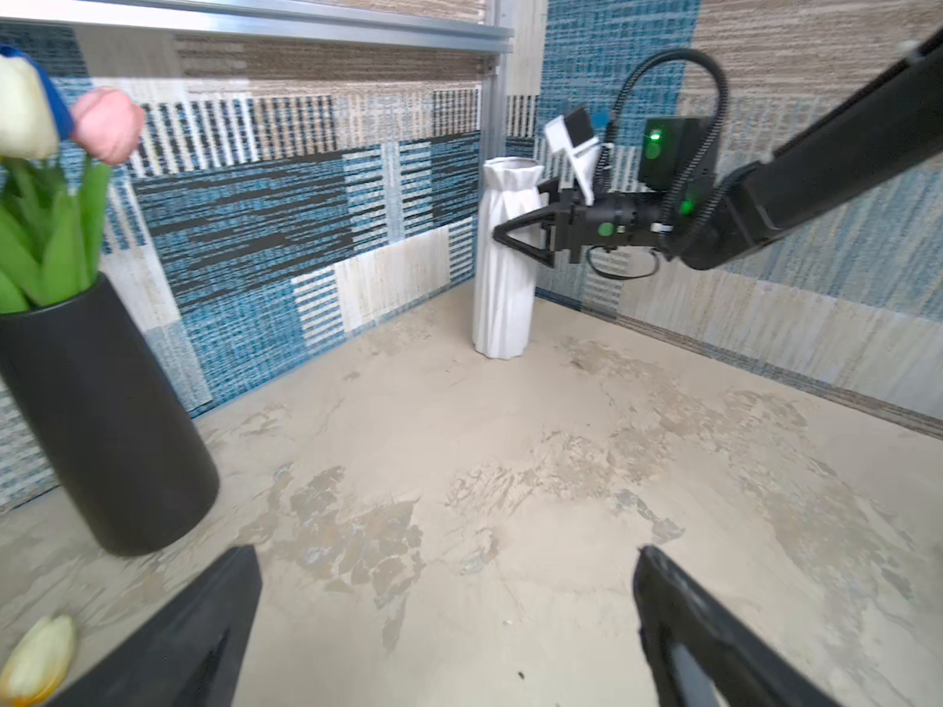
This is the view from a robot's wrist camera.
Which way and how far, on each of its three axes, should the hand travel to reach the pink tulip at (108, 116) in mm? No need to be exact. Use signs: + is right and up and forward. (-207, 95, 224)
my fingertips and the black vase at (72, 357), less than 600 mm apart? Yep.
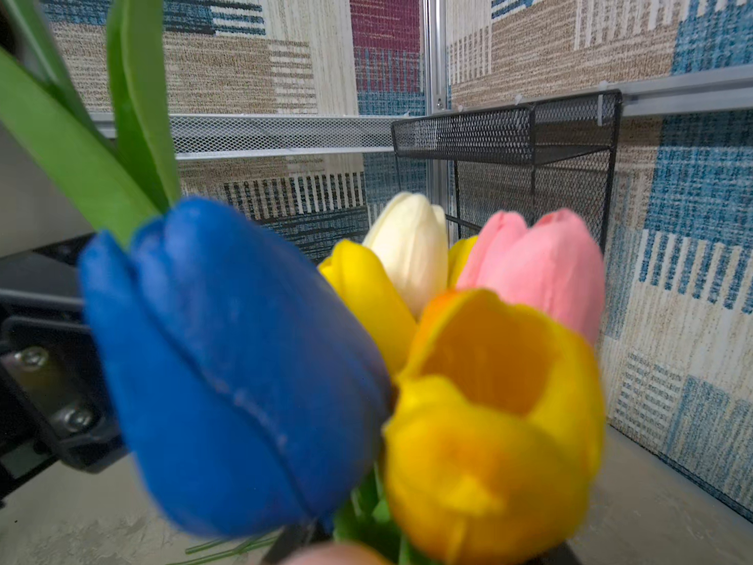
Which way and how far, on each of its three axes, should the hand travel to reach the yellow tulip at (509, 481) in mm? No need to be exact. Count right and up and forward as positive. (15, 40, -25)
